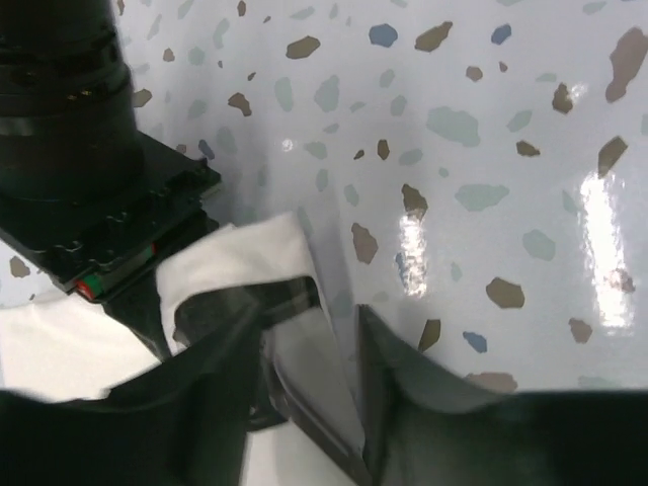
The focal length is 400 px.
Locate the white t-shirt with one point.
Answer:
(243, 258)

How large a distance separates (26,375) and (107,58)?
22.4cm

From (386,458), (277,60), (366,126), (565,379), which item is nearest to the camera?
(386,458)

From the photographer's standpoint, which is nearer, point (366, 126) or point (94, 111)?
point (94, 111)

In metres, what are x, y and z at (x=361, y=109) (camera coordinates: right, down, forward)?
(0.016, -0.070, 0.201)

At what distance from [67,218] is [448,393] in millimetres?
142

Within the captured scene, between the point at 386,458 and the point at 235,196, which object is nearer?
the point at 386,458

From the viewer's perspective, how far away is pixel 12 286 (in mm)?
289

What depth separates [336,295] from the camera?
0.197m

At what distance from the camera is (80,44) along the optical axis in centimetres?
11.8

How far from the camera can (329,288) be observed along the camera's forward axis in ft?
0.652

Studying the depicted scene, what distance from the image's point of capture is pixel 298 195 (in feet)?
0.689

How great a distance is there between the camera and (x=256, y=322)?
12.6cm

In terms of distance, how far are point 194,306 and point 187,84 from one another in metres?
0.154

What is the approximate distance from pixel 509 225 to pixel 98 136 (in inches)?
6.53

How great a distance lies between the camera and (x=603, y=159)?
160 mm

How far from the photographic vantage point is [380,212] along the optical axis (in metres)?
0.193

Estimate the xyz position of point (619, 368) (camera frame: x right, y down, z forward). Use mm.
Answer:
(113, 48, 152)
